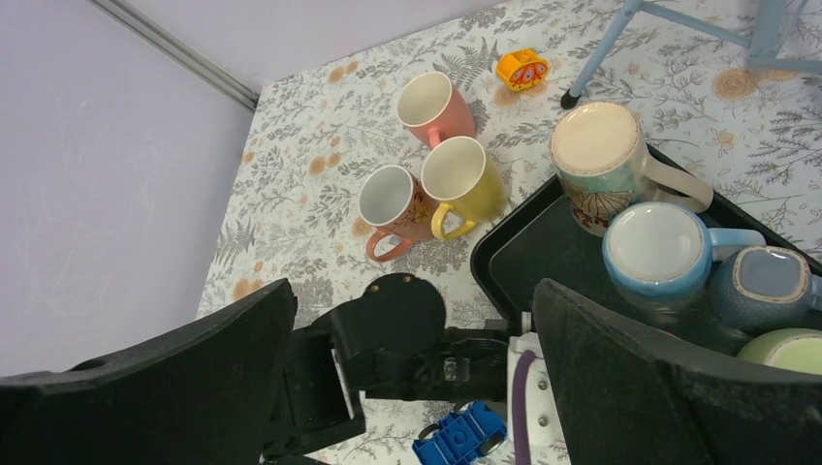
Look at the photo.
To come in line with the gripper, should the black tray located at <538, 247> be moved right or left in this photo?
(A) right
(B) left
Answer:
B
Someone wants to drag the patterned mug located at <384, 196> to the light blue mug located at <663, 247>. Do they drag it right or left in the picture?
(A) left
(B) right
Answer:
B
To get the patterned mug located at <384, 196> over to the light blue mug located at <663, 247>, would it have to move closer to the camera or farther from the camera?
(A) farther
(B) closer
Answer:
B
